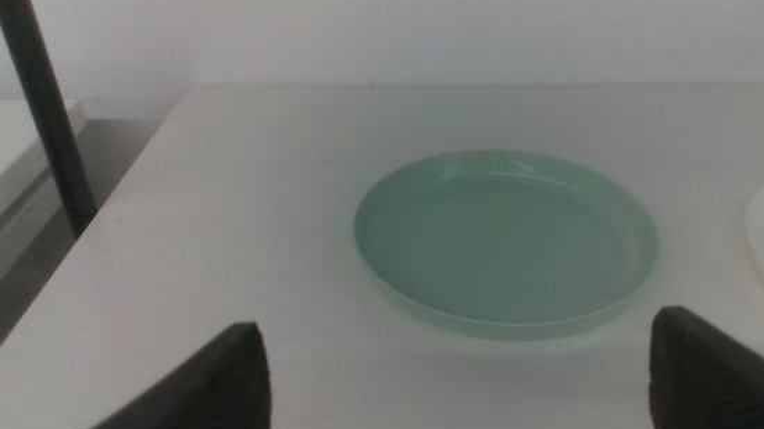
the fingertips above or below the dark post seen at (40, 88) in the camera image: Below.
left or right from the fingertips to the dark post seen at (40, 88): Left.
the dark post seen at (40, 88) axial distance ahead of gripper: 27.0 cm.
